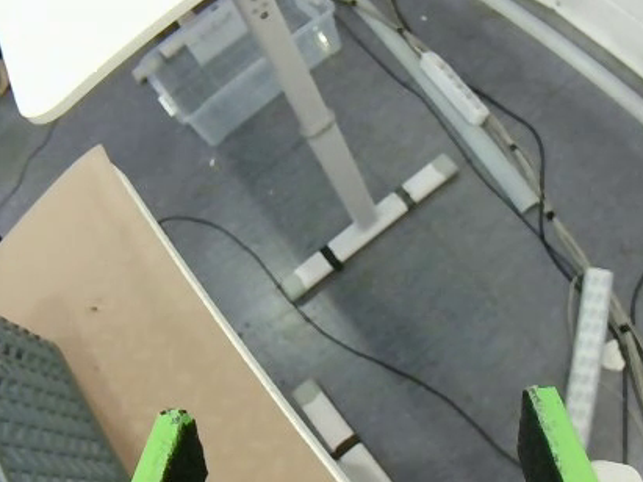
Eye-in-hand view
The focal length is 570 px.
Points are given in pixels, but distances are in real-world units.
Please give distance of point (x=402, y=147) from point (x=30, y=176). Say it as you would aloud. One hundred thirty-two centimetres
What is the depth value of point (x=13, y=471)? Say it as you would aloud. Twenty-four centimetres
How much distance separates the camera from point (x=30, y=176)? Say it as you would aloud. One hundred eighty-six centimetres
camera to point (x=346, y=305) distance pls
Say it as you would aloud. One hundred thirty-two centimetres
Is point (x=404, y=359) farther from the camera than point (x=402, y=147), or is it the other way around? Point (x=402, y=147)
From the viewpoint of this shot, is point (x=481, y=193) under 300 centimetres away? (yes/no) Yes
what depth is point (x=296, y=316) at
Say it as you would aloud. One hundred thirty-five centimetres
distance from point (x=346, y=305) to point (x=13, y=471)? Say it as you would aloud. One hundred eleven centimetres
